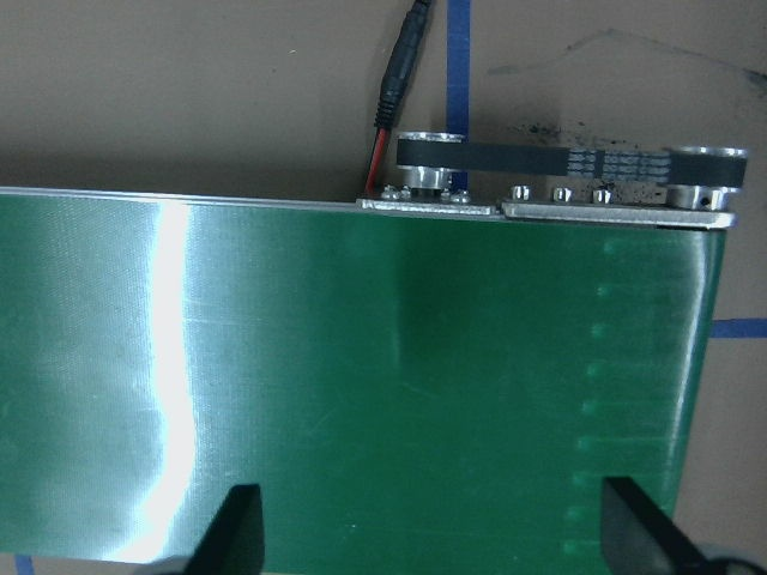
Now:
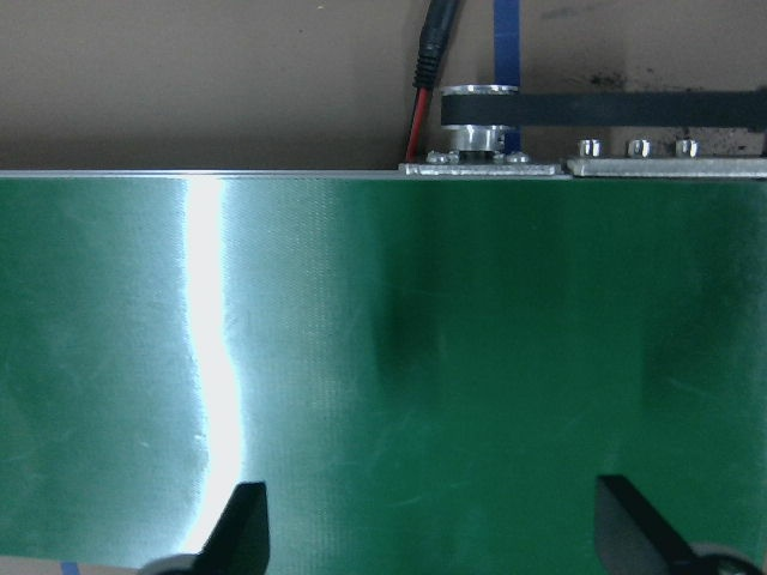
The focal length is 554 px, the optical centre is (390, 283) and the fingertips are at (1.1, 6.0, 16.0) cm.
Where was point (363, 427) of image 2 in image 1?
[319, 430]
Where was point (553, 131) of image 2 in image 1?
[494, 173]
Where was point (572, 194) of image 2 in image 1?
[504, 232]
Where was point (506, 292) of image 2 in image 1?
[446, 315]
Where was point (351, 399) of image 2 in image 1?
[308, 405]
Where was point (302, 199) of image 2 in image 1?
[266, 225]
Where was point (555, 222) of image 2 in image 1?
[488, 256]
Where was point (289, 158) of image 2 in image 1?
[257, 185]
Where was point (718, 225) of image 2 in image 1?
[624, 264]
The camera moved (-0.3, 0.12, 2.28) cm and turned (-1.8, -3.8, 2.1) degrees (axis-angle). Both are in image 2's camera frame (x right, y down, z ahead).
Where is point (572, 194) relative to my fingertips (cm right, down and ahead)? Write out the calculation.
Same point in image 1: (504, 232)
Lens distortion: small
Without the rotation = (504, 232) rotated by (1.8, 3.8, -2.1) degrees = (541, 209)
Parallax in x = 541 - 572 = -31 px
Pixels from centre = 541 - 390 = 151 px
Depth = (focal length * move right - pixels from centre * move ahead) / parallax = (554 * (-0.3) - 151 * 2.28) / (-31) = (-166.2 - 344.28) / (-31) = -510.48 / (-31) = 16.5 cm
Right of the camera = (x - centre x) * depth / focal length = (572 - 390) * 16.5 / 554 = 5.4 cm
Down from the camera = (y - centre y) * depth / focal length = (194 - 283) * 16.5 / 554 = -2.7 cm
From the fingertips = (right, down, depth) - fingertips = (5.4, -2.7, 16.5) - (1.1, 6.0, 16.0) = (4.3, -8.7, 0.5) cm
If I closed now, would that point be between the fingertips? no
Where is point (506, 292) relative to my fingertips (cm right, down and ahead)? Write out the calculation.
Same point in image 1: (446, 315)
Lens distortion: small
Without the rotation = (446, 315) rotated by (1.8, 3.8, -2.1) degrees = (484, 295)
Parallax in x = 484 - 506 = -22 px
Pixels from centre = 484 - 390 = 94 px
Depth = (focal length * move right - pixels from centre * move ahead) / parallax = (554 * (-0.3) - 94 * 2.28) / (-22) = (-166.2 - 214.32) / (-22) = -380.52 / (-22) = 17.3 cm
Right of the camera = (x - centre x) * depth / focal length = (506 - 390) * 17.3 / 554 = 3.6 cm
Down from the camera = (y - centre y) * depth / focal length = (292 - 283) * 17.3 / 554 = 0.3 cm
From the fingertips = (right, down, depth) - fingertips = (3.6, 0.3, 17.3) - (1.1, 6.0, 16.0) = (2.5, -5.7, 1.3) cm
If I closed now, would that point be between the fingertips? no
